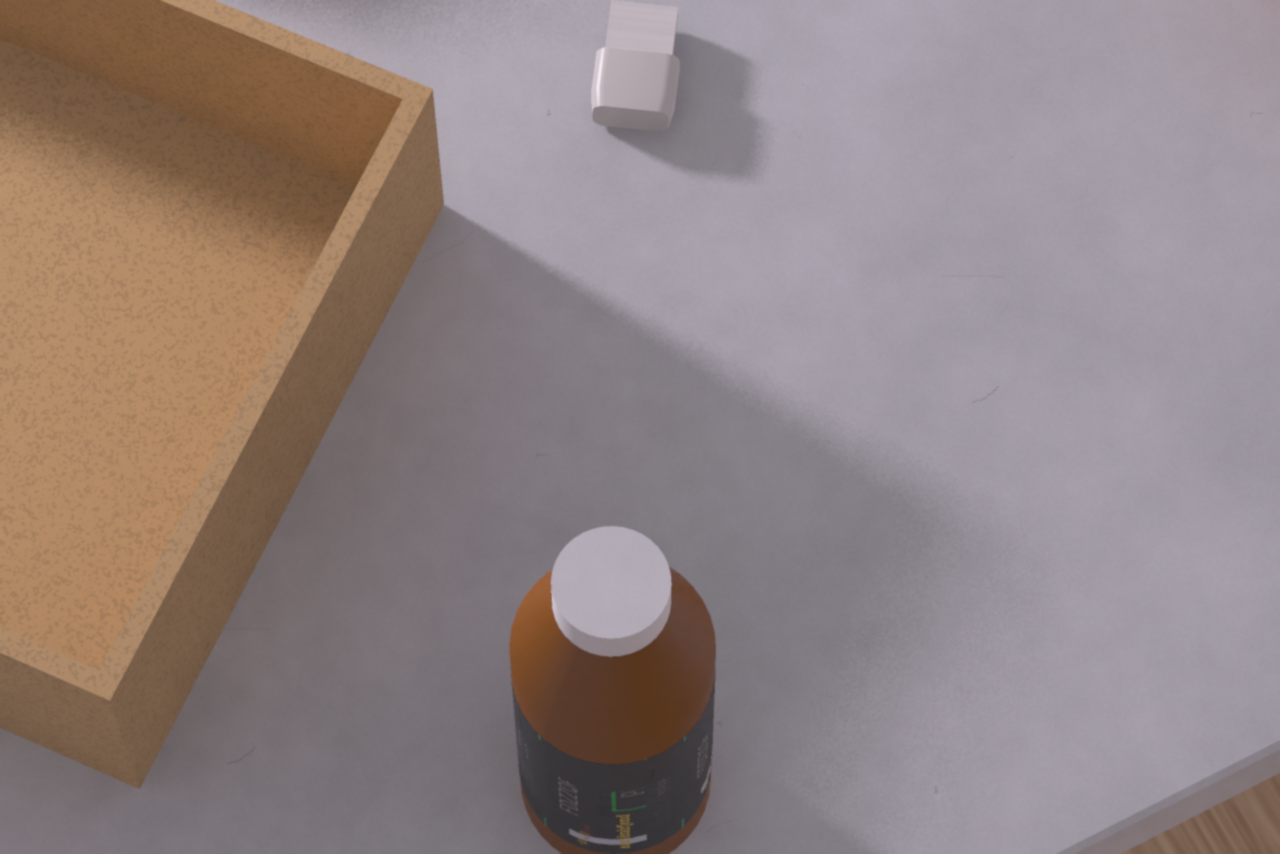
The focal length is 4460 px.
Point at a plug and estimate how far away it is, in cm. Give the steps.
Pixel: (637, 68)
Edges: (595, 62), (678, 70)
Size in the image = sqrt((678 - 595)**2 + (70 - 62)**2) = 83 px
True size ~ 2.5 cm
Depth = focal length * true size / size in the image = 4460 * 2.5 / 83 = 134.3 cm
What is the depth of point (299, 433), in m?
1.268
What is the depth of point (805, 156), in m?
1.332
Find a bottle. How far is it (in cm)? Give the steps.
Pixel: (613, 698)
Edges: (512, 689), (714, 689)
Size in the image = 714 - 512 = 202 px
True size ~ 5.2 cm
Depth = focal length * true size / size in the image = 4460 * 5.2 / 202 = 114.8 cm
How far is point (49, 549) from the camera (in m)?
1.280
